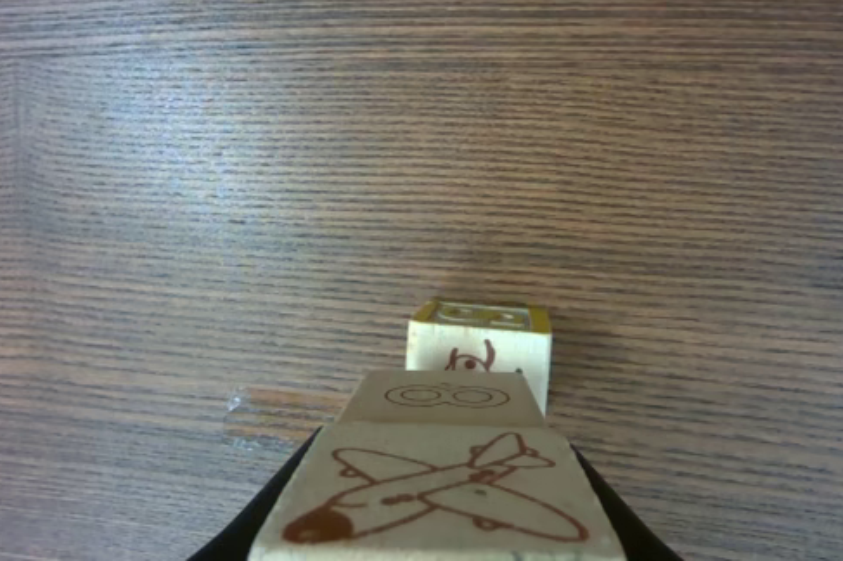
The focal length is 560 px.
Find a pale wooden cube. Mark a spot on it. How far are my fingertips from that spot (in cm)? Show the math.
Where the fingertips would meet: pixel (438, 453), depth ≈ 9.5 cm
Pale wooden cube: pixel (466, 336), depth ≈ 11.6 cm
Forward = object depth - fingertip depth = 11.6 - 9.5 = 2.1 cm
Right of the fingertips ≈ 0.6 cm
Down from the fingertips ≈ -1.6 cm
Straight-line distance = sqrt(forward^2 + right^2 + down^2) = sqrt(2.1^2 + 0.6^2 + (-1.6)^2) = 2.7 cm
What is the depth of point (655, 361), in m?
0.14
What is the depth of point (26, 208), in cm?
16.1
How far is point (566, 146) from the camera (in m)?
0.14
